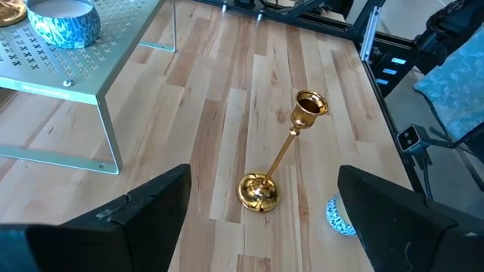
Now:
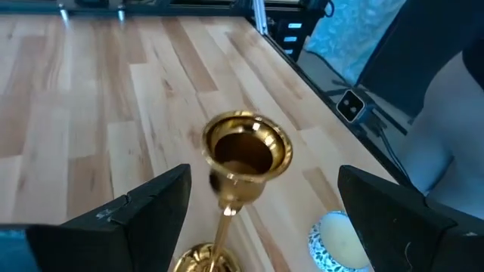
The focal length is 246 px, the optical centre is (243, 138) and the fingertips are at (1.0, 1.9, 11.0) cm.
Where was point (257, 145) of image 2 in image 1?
[315, 106]
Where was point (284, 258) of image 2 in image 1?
[307, 204]
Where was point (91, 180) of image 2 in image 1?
[214, 115]
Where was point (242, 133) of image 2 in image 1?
[310, 100]
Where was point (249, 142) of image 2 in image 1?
[312, 105]
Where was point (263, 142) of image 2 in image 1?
[317, 105]
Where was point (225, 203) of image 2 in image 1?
[291, 128]
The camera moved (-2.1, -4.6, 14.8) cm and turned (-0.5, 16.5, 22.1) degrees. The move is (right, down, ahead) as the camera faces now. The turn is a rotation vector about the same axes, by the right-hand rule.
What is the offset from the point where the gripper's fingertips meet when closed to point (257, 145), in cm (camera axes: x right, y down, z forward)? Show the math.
Same point in image 1: (315, 106)
Lens distortion: small
Corrected for the turn = (315, 106) rotated by (0.5, -16.5, -22.1) degrees = (227, 94)
Shift in y = 94 - 145 = -51 px
Pixels from centre = 94 - 138 = -44 px
Depth = (focal length * move down - pixels from centre * move ahead) / shift = (246 * (-4.6) - (-44) * 14.8) / (-51) = (-1131.6 - (-651.2)) / (-51) = -480.4 / (-51) = 9.4 cm
Right of the camera = (x - centre x) * depth / focal length = (257 - 243) * 9.4 / 246 = 0.5 cm
Down from the camera = (y - centre y) * depth / focal length = (145 - 138) * 9.4 / 246 = 0.3 cm
Offset = (right, down, depth) - fingertips = (0.5, 0.3, 9.4) - (1.0, 1.9, 11.0) = (-0.5, -1.6, -1.6) cm
Between the fingers? no
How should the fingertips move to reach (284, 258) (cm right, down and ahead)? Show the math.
Same point in image 1: (307, 204)
Lens distortion: small
Corrected for the turn = (307, 204) rotated by (0.5, -16.5, -22.1) degrees = (255, 184)
Shift in y = 184 - 258 = -74 px
Pixels from centre = 184 - 138 = 46 px
Depth = (focal length * move down - pixels from centre * move ahead) / shift = (246 * (-4.6) - 46 * 14.8) / (-74) = (-1131.6 - 680.8) / (-74) = -1812.4 / (-74) = 24.5 cm
Right of the camera = (x - centre x) * depth / focal length = (284 - 243) * 24.5 / 246 = 4.1 cm
Down from the camera = (y - centre y) * depth / focal length = (258 - 138) * 24.5 / 246 = 12.0 cm
Offset = (right, down, depth) - fingertips = (4.1, 12.0, 24.5) - (1.0, 1.9, 11.0) = (3.1, 10.1, 13.5) cm
Between the fingers? no
